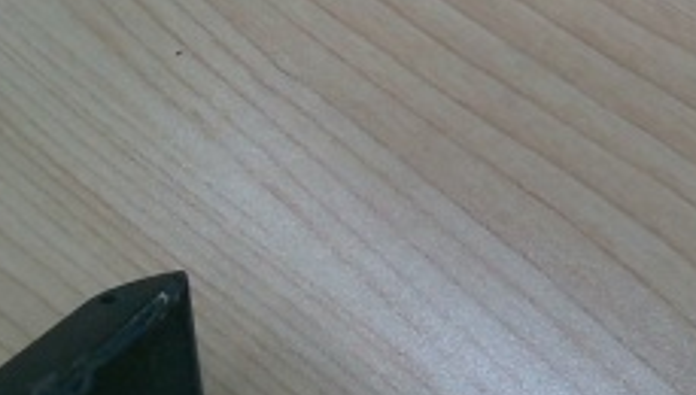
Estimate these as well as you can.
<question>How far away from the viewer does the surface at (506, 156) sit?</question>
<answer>11.7 centimetres.</answer>
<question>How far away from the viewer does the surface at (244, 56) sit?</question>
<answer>13.8 centimetres.</answer>
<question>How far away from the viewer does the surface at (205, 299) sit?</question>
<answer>11.0 centimetres.</answer>
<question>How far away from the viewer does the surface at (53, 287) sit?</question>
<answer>11.5 centimetres.</answer>
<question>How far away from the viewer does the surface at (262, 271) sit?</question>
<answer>11.1 centimetres.</answer>
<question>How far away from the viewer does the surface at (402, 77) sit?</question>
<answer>13.0 centimetres.</answer>
